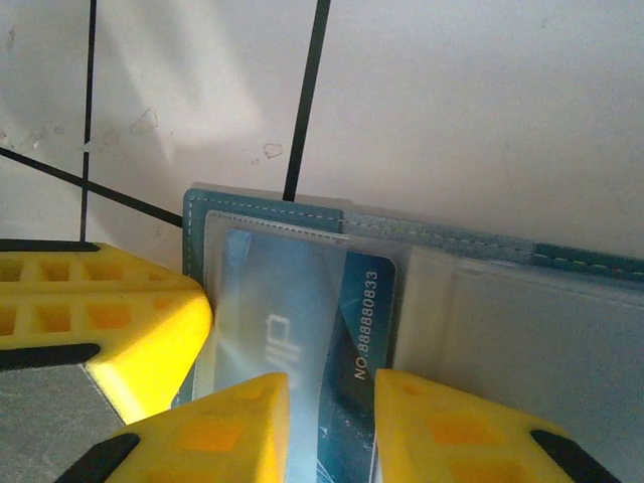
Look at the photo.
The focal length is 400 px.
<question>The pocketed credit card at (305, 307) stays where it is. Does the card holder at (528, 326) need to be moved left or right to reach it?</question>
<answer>left</answer>
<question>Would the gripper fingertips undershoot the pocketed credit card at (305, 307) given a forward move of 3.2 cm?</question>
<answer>no</answer>
